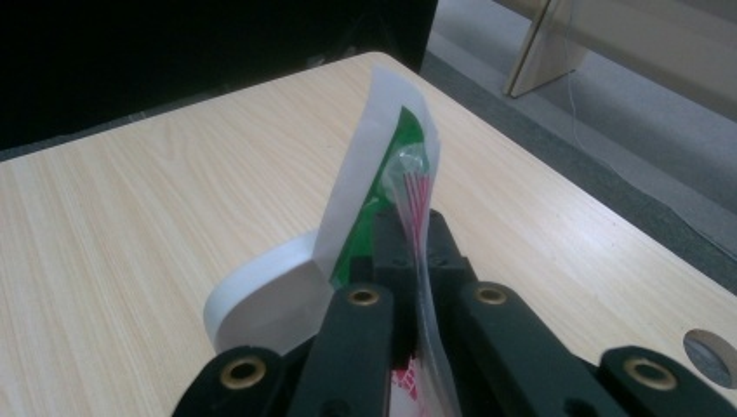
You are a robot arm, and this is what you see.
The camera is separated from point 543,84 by 192 centimetres.
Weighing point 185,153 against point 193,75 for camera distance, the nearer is point 185,153.
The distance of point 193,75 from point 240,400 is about 82 centimetres.
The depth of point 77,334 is 28 centimetres.
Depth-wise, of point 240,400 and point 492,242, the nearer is point 240,400.
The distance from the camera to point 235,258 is 33 centimetres.
